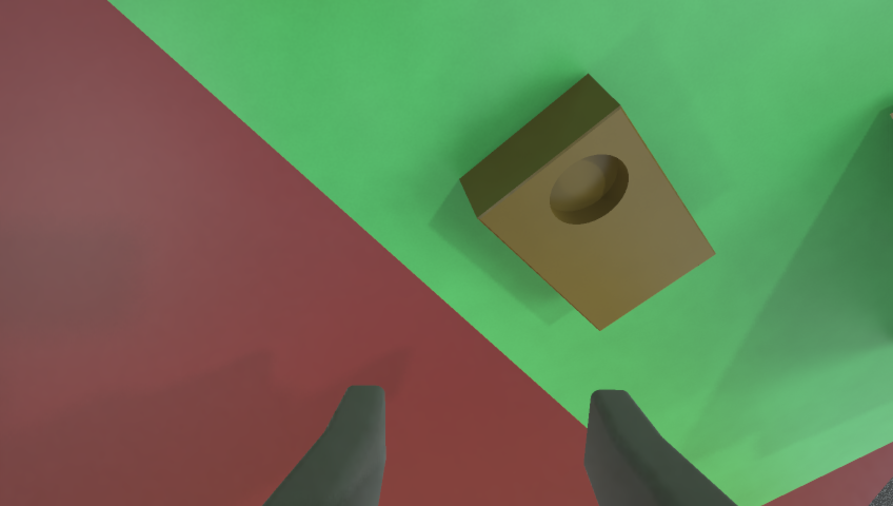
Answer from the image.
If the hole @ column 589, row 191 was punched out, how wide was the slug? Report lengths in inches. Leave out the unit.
0.9
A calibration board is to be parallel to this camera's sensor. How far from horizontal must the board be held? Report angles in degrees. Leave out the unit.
43
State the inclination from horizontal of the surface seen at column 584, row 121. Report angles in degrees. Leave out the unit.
90
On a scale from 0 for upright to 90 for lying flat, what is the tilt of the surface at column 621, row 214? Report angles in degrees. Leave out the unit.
90
